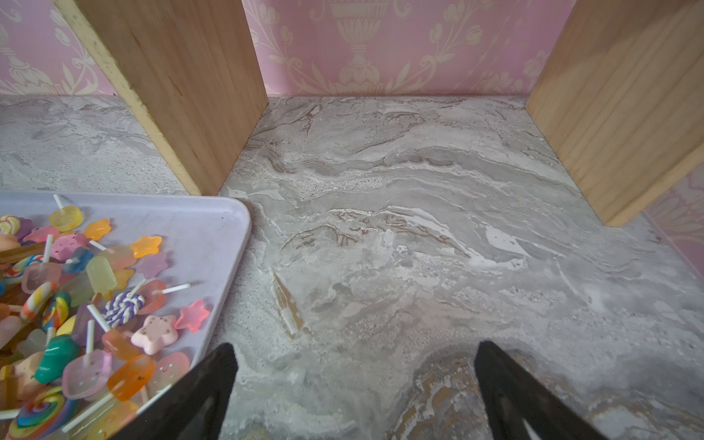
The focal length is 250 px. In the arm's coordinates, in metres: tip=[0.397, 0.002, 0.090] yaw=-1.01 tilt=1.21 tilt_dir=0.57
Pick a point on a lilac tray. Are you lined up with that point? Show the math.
Lilac tray: at (204, 226)
Spot straight below the gripper: (355, 394)
Error right in the image ≈ -0.140 m
Error up in the image ≈ 0.119 m
Image right, in the arm's axes = (cos(yaw), sin(yaw)) = (cos(-1.01), sin(-1.01)) = (0.532, -0.847)
Image up, in the arm's axes = (-sin(yaw), cos(yaw)) = (0.847, 0.532)
Move = error right × image right + error up × image up = -0.140 × (0.532, -0.847) + 0.119 × (0.847, 0.532) = (0.026, 0.182) m
Goal = tip + move = (0.397, 0.002) + (0.026, 0.182) = (0.423, 0.184) m
Distance to move = √(0.026² + 0.182²) = 0.184 m
Lined up (within 0.02 m)? 0.184 ≥ 0.02, so no
